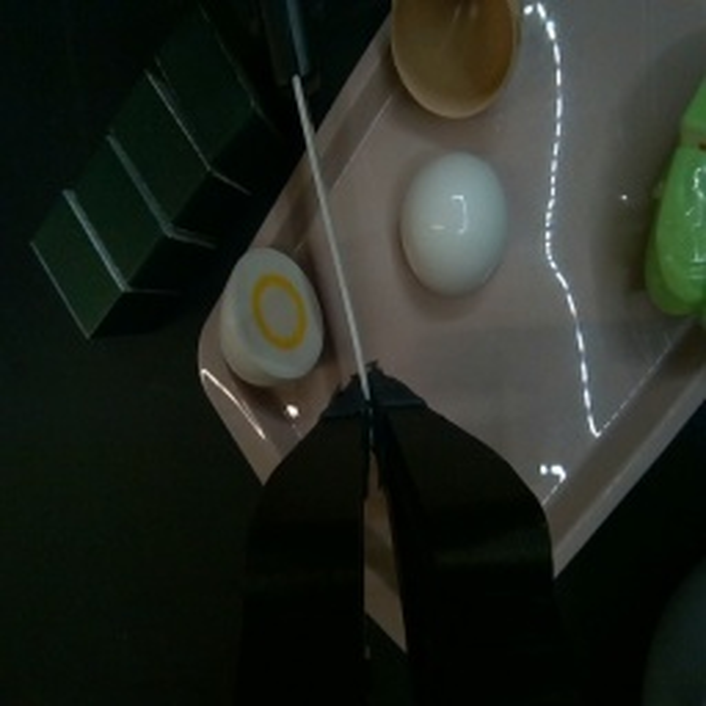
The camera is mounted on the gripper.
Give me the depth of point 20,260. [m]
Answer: Approximately 0.215 meters
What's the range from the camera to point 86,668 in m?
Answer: Approximately 0.215 meters
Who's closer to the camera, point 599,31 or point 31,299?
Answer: Point 599,31
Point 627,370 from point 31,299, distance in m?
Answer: Approximately 0.273 meters
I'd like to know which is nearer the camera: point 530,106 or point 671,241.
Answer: Point 671,241
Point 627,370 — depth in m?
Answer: Approximately 0.165 meters
